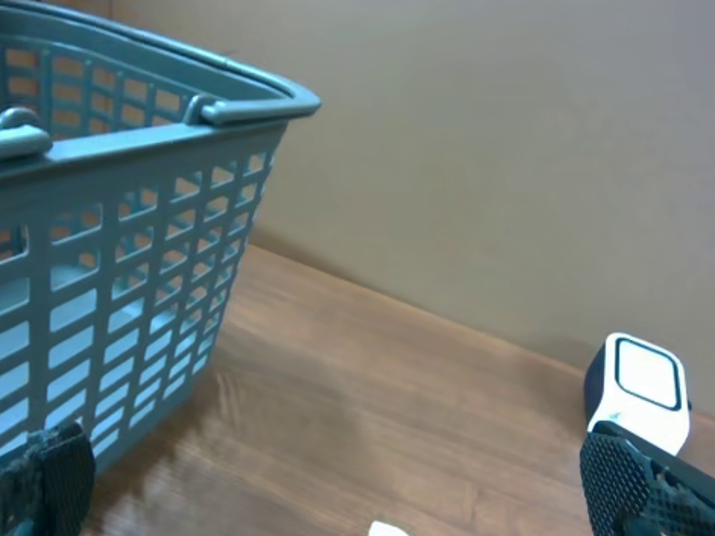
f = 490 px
<question>Left/right offset of the grey-blue plastic lattice basket at [52, 274] with respect to the end effector? (Unit: centimeters) Use a full sentence.</question>
<answer>With respect to the gripper tips, the lateral displacement of the grey-blue plastic lattice basket at [52, 274] is 12.4 cm to the left.</answer>
<question>How far away along the pointing direction is the grey-blue plastic lattice basket at [52, 274] from the gripper fingertips? (Unit: centimeters) Use a full sentence.</question>
<answer>Counting only the direction the gripper points, the grey-blue plastic lattice basket at [52, 274] is ahead of the jaw tips by 12.0 cm.</answer>
